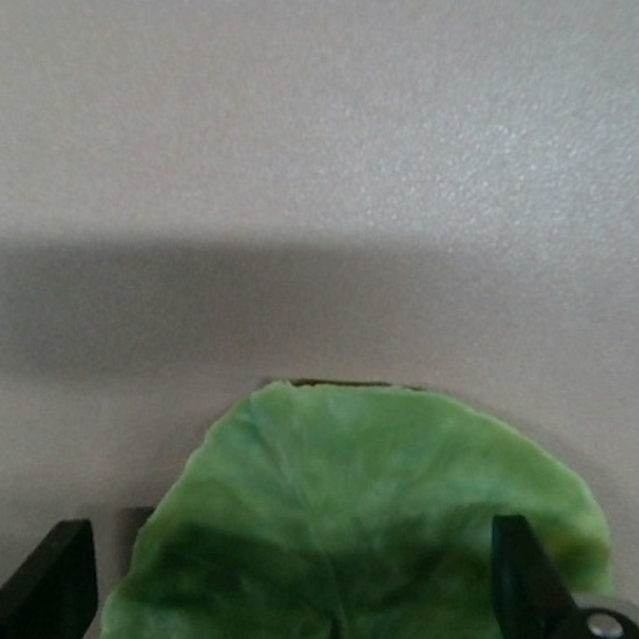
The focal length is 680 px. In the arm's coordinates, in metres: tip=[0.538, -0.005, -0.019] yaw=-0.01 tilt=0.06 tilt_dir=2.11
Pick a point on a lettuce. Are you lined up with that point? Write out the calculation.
Lettuce: pixel (353, 552)
Going straight down, the gripper lands at: (294, 528)
Gap right in the picture ≈ 0.015 m
Gap up in the picture ≈ 0.005 m, ignoring height (the point only appears below the landing spot because of the viewpoint)
Picture right, in the arm's axes = (cos(yaw), sin(yaw)) = (cos(-0.01), sin(-0.01)) = (1.000, -0.010)
Picture up, in the arm's axes = (-sin(yaw), cos(yaw)) = (0.010, 1.000)
Move = gap right * picture right + gap up * picture up = 0.015 * (1.000, -0.010) + 0.005 * (0.010, 1.000) = (0.015, 0.005) m
Target = tip + move = (0.538, -0.005) + (0.015, 0.005) = (0.553, 0.000) m
Distance to move = sqrt(0.015^2 + 0.005^2) = 0.016 m
Lined up (within 0.02 m)? 0.016 < 0.02, so yes
